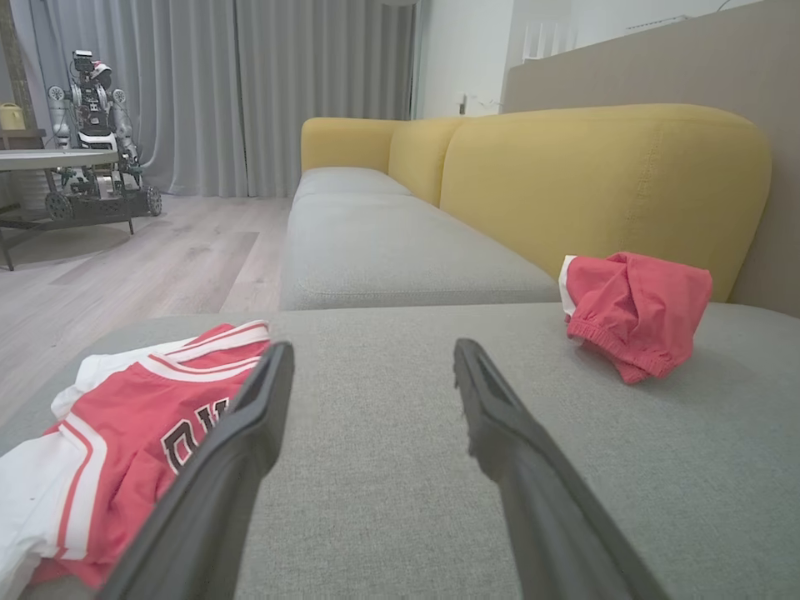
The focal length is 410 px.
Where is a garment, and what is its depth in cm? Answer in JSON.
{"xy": [635, 297], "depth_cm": 38.7}
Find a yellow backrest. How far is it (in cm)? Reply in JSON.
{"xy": [591, 182], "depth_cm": 78.1}
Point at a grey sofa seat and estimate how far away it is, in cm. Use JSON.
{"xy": [380, 252], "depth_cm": 86.1}
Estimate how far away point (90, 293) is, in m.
1.51
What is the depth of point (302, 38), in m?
3.20
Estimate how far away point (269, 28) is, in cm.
315.2
